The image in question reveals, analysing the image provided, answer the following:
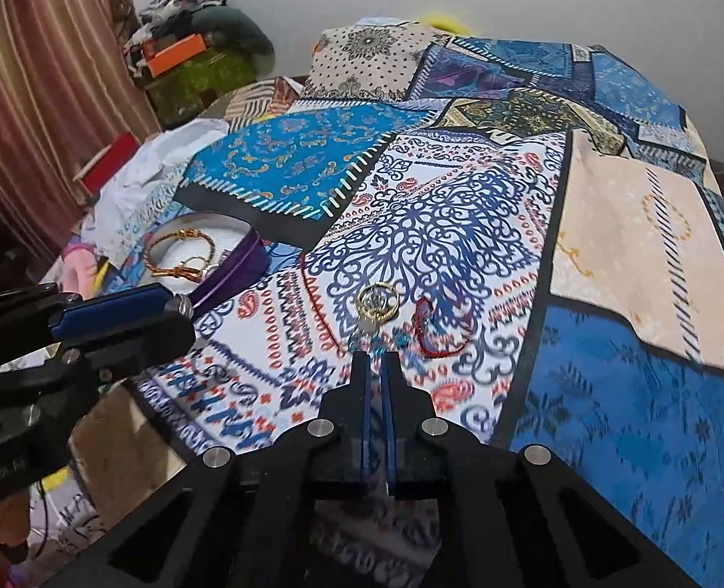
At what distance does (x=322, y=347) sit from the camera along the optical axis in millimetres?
143

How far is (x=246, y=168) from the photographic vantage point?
0.30 m

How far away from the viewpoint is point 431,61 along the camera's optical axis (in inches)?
19.10

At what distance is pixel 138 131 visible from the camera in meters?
1.33

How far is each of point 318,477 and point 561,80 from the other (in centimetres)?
70.1

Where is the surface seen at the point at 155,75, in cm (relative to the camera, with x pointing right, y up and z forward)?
(-95.6, 98.4, 103.5)

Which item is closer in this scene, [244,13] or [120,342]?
[120,342]

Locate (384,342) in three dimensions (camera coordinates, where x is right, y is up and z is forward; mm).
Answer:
(9, -21, 138)

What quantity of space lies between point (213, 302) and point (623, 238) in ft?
0.91

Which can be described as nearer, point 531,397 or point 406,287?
point 531,397

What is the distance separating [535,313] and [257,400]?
12.5cm

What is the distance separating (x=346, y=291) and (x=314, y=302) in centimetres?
1.6

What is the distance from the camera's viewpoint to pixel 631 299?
0.14m

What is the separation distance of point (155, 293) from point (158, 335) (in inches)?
1.22

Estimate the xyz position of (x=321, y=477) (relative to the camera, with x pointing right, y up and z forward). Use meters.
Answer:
(-0.009, -0.042, 0.066)

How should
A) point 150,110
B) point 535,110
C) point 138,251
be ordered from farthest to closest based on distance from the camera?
point 150,110 > point 535,110 > point 138,251

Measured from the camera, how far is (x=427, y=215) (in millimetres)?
172

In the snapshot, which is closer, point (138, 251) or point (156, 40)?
point (138, 251)

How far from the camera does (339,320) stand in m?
0.15

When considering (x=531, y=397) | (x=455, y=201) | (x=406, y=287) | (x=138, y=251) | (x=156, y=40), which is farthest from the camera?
(x=156, y=40)

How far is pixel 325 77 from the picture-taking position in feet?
1.73

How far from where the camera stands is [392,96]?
1.568 ft

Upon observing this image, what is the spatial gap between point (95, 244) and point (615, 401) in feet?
3.02
